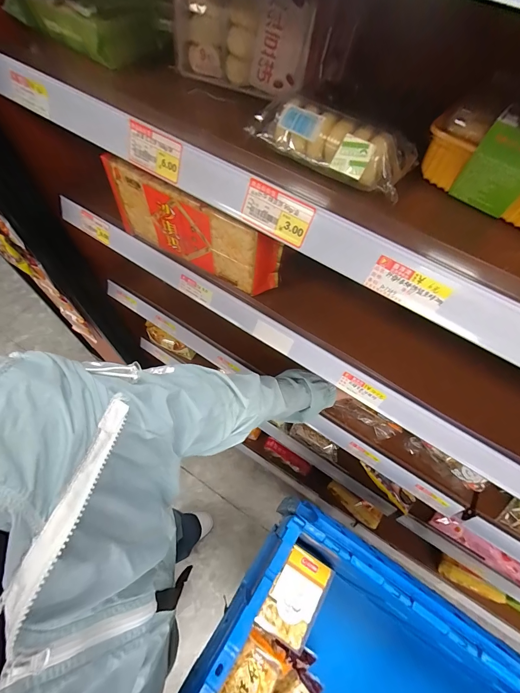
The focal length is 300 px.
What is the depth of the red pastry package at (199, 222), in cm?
43.3
